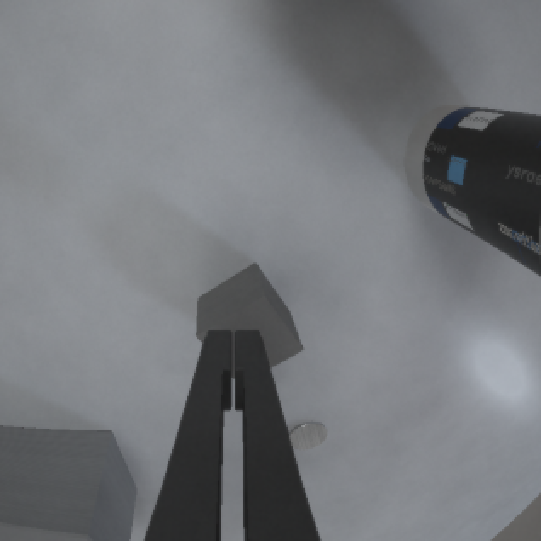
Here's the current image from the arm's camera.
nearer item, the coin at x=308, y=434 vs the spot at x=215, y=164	The spot at x=215, y=164.
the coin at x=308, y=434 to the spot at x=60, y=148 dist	7.2 inches.
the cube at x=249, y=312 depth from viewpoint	5.1 inches.
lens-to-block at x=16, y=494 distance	5.3 inches.
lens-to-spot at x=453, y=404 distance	8.3 inches.
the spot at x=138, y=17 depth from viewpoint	4.3 inches.
